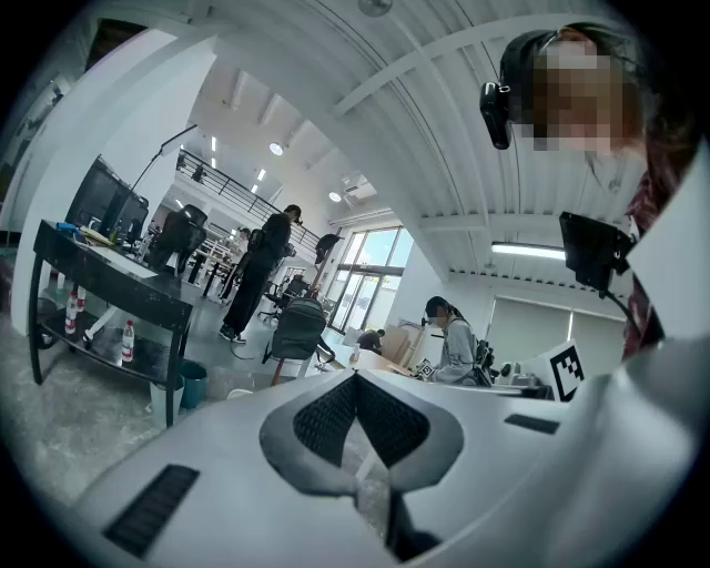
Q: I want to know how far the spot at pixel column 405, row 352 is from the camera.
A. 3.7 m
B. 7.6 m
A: A
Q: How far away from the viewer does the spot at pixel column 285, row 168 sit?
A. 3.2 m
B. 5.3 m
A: B
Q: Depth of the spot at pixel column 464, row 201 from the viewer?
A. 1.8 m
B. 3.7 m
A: A
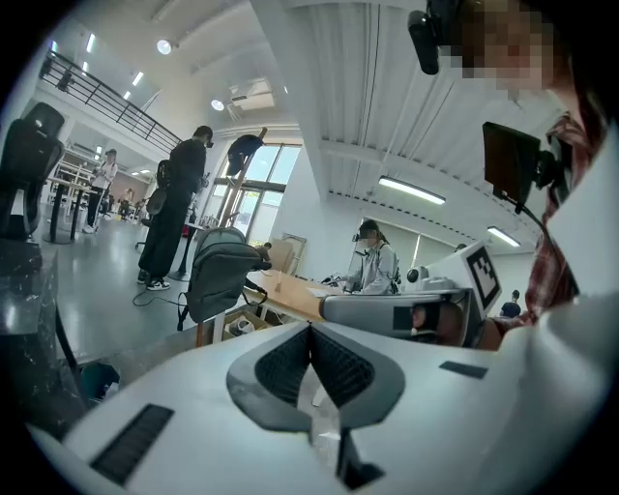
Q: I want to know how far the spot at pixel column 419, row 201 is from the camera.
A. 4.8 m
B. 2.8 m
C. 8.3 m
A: B
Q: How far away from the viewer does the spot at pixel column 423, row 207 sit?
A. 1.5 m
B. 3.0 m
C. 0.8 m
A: B
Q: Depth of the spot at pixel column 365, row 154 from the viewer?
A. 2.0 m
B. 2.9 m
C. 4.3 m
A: A
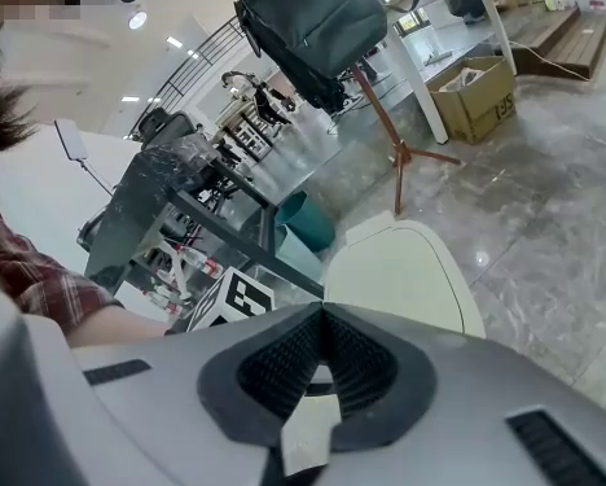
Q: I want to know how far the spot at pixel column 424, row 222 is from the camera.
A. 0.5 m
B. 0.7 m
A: B
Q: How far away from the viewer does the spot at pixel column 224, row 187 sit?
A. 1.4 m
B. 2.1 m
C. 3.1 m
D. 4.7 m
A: B
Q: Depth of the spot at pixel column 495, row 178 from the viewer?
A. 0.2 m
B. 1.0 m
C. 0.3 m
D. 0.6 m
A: D
